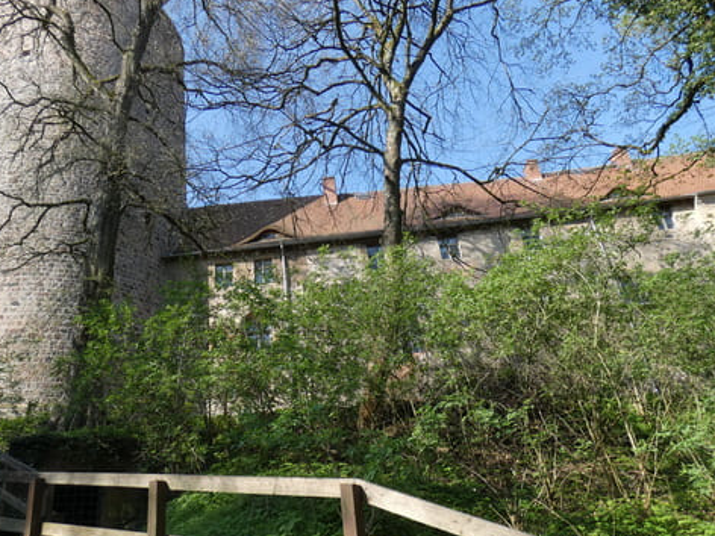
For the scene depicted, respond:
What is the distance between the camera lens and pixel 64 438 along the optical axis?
6721 millimetres

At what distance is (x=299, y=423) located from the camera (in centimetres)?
662

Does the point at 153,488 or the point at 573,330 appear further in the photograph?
the point at 573,330

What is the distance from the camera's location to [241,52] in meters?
10.6

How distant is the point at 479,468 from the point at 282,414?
9.11ft

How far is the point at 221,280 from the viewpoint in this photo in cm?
866

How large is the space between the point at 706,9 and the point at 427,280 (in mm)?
9524

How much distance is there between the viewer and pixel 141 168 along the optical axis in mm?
11378

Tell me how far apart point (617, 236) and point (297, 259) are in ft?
39.8

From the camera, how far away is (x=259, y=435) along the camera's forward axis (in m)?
6.61

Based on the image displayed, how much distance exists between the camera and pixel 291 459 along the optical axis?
7.47 metres

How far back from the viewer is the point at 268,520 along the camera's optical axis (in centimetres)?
632

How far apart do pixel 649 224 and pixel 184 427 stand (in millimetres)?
9133

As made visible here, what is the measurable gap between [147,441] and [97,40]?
16181 mm

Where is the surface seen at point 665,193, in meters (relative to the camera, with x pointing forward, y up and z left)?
(18.88, 2.59, -10.86)

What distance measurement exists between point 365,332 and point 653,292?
4465mm

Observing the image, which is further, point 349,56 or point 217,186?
point 349,56

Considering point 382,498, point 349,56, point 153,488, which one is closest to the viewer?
point 382,498

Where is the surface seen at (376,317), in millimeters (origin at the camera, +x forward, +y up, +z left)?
(7928, -770, -285)

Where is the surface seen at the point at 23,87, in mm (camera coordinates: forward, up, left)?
(17196, 5936, 11035)

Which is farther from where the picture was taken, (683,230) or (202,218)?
(683,230)

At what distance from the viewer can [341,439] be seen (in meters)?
6.74

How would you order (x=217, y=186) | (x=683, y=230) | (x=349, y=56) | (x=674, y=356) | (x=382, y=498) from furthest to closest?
(x=683, y=230) → (x=349, y=56) → (x=217, y=186) → (x=674, y=356) → (x=382, y=498)
